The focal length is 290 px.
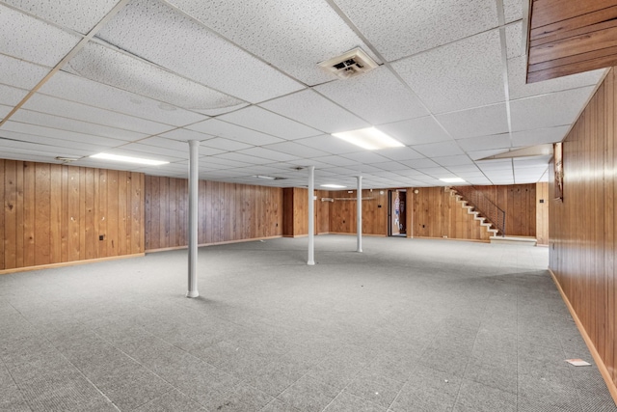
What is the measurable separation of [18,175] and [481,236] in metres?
14.3

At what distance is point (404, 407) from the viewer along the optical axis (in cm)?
186

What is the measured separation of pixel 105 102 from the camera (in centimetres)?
275

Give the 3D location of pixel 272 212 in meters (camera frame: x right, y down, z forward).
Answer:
(-1.58, 0.29, 12.73)

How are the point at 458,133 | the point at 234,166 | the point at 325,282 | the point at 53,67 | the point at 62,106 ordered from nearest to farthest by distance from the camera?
1. the point at 53,67
2. the point at 62,106
3. the point at 458,133
4. the point at 325,282
5. the point at 234,166

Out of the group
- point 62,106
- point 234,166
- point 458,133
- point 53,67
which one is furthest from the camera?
point 234,166

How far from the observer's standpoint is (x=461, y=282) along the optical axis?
5.09 meters

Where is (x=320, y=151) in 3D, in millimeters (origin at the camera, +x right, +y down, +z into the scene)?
(214, -957, 5176)

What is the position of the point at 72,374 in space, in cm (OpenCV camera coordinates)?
(-180, 129, 222)

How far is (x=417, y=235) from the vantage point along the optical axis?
520 inches

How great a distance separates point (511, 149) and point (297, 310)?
4375 mm

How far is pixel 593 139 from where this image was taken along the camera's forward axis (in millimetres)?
2559

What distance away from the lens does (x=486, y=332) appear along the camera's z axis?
3.03 m

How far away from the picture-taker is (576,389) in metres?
2.06

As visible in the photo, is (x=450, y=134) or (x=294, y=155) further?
(x=294, y=155)

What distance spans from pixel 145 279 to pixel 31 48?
432cm

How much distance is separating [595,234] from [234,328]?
346 cm

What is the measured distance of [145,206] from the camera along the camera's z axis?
845 centimetres

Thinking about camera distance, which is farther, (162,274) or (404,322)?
(162,274)

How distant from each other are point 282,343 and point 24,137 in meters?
4.56

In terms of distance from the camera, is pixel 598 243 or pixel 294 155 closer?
pixel 598 243

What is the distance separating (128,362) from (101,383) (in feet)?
0.98

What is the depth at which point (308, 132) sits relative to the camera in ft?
12.7
